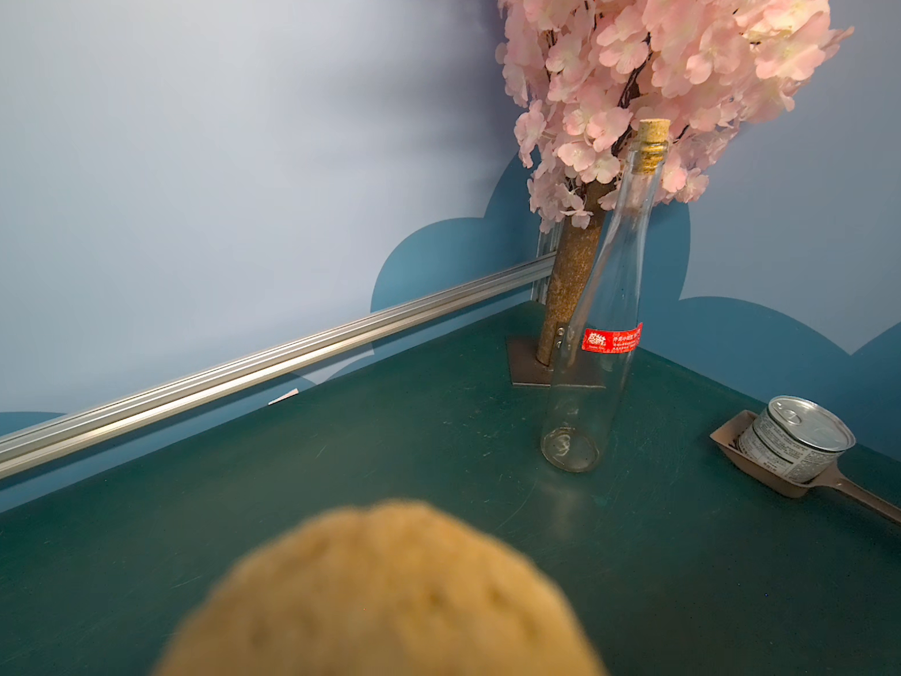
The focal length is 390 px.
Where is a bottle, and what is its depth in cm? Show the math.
Pixel: (600, 343)
Opposite edges: (560, 468), (667, 120)
Apparent size = √((667 − 560)² + (468 − 120)²) = 364 px
True size ≈ 33.8 cm
Distance from the camera = focal length × true size ÷ apparent size = 390 × 33.8 ÷ 364 = 36.2 cm
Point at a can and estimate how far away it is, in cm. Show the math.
Pixel: (795, 437)
Opposite edges: (771, 470), (824, 408)
Apparent size = √((824 − 771)² + (470 − 408)²) = 82 px
True size ≈ 9.5 cm
Distance from the camera = focal length × true size ÷ apparent size = 390 × 9.5 ÷ 82 = 45.2 cm
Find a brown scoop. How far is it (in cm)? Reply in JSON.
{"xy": [726, 435], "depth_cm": 48.6}
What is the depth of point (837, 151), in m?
0.470
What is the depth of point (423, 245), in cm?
64.7
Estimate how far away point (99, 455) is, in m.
0.474
